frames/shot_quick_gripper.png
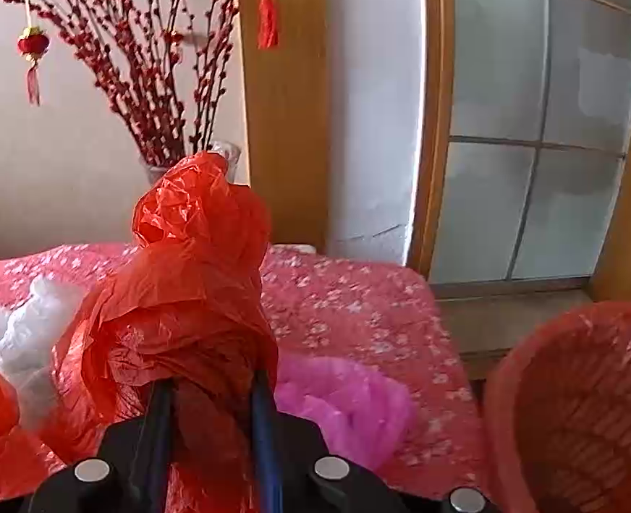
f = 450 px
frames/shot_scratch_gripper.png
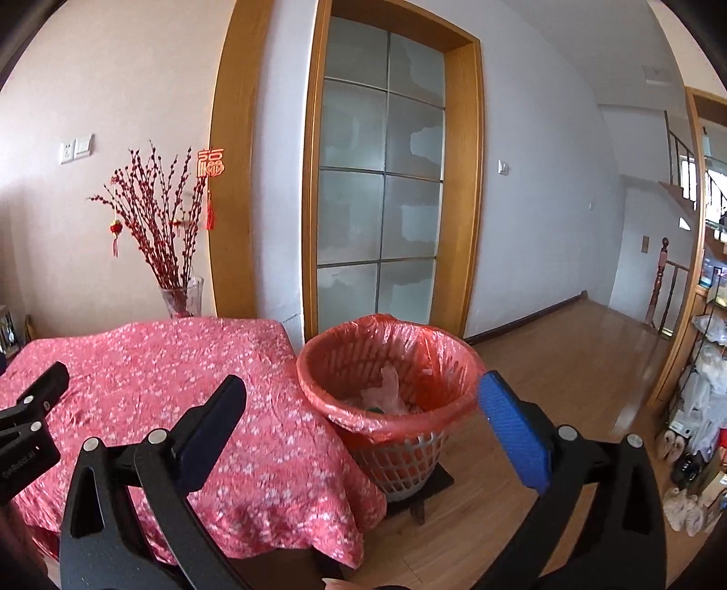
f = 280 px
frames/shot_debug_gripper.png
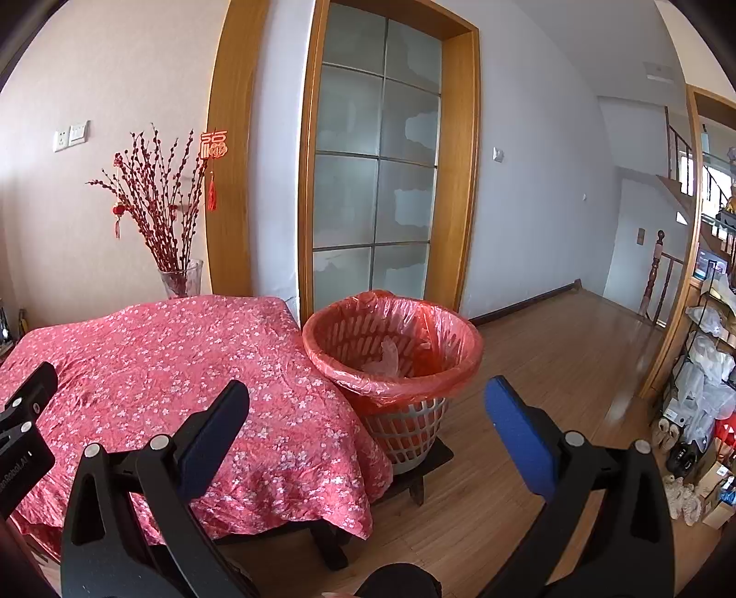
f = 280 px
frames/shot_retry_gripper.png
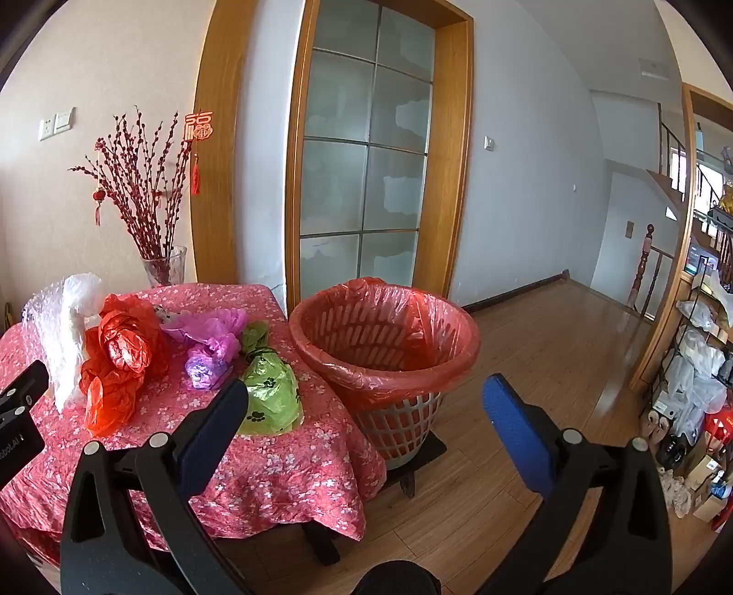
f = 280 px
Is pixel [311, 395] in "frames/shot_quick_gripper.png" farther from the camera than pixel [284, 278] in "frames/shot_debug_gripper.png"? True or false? false
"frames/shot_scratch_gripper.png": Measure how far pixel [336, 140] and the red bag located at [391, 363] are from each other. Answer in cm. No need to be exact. approximately 119 cm
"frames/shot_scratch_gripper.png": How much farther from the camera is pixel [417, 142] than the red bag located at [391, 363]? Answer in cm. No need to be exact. approximately 94 cm
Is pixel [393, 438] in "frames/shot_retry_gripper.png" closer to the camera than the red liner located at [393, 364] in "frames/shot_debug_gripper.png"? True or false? true
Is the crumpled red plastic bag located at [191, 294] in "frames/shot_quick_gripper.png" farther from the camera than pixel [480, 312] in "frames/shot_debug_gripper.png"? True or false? false
